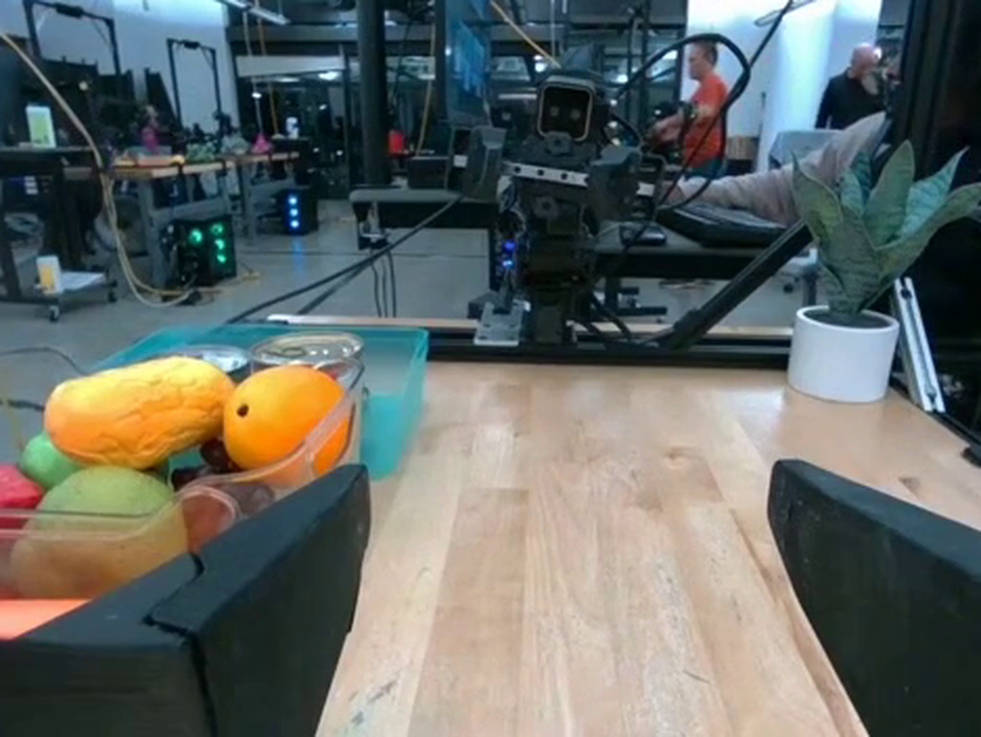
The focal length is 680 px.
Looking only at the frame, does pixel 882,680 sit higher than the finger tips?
No.

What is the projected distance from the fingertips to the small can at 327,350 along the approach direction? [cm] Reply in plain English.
The small can at 327,350 is 40.3 cm ahead.

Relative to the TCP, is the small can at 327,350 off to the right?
No

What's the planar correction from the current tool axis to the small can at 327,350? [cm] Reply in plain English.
Move the gripper 15.2 cm to the left and 11.2 cm down.

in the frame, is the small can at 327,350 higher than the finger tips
Yes.

